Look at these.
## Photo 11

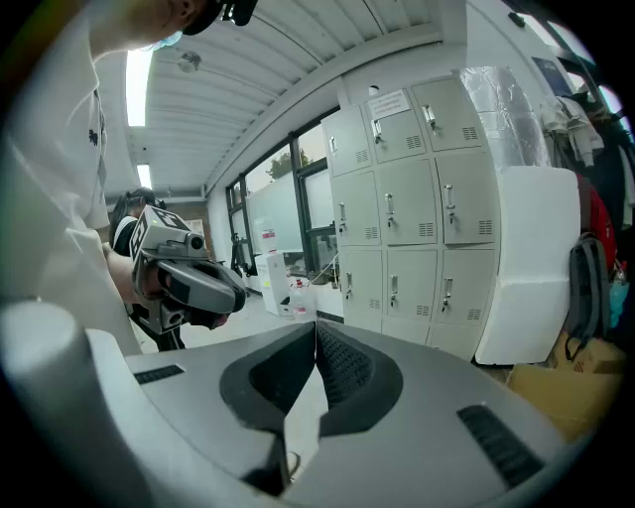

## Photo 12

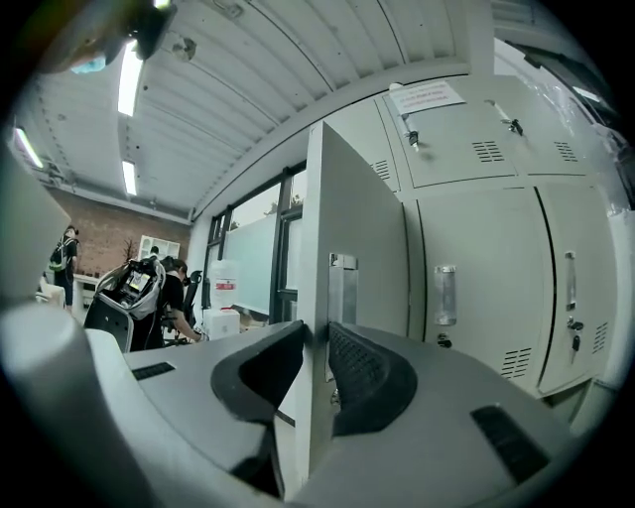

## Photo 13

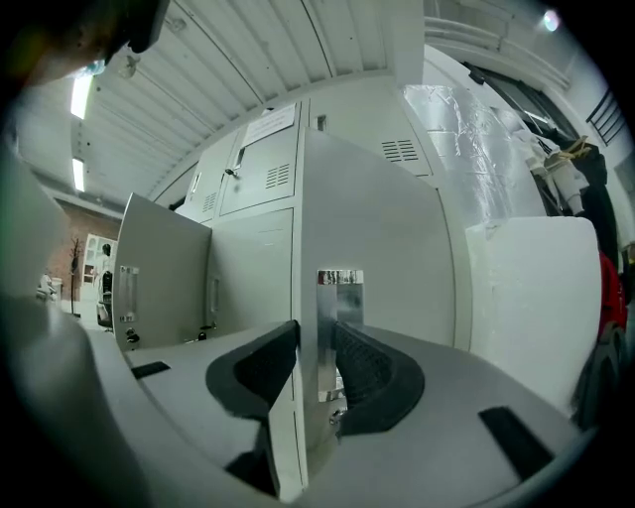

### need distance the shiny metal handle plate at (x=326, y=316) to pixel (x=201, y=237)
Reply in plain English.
It comes to 0.44m.

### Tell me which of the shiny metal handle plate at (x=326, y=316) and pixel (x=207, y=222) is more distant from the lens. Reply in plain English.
Pixel (x=207, y=222), by depth.

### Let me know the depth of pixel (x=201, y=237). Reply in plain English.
The depth is 0.37m.

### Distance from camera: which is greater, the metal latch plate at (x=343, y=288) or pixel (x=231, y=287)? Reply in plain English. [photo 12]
Pixel (x=231, y=287) is the farther one.

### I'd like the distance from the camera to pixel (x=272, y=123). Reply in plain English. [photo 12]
That's 1.40m.

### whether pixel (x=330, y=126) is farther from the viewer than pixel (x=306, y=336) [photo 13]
yes

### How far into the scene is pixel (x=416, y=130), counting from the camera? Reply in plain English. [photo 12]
Pixel (x=416, y=130) sits about 0.29m away.

